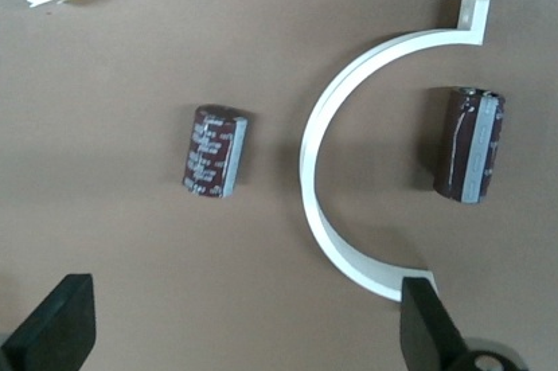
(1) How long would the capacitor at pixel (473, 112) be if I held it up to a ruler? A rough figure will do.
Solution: approximately 63 mm
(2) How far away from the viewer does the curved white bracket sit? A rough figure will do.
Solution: approximately 317 mm
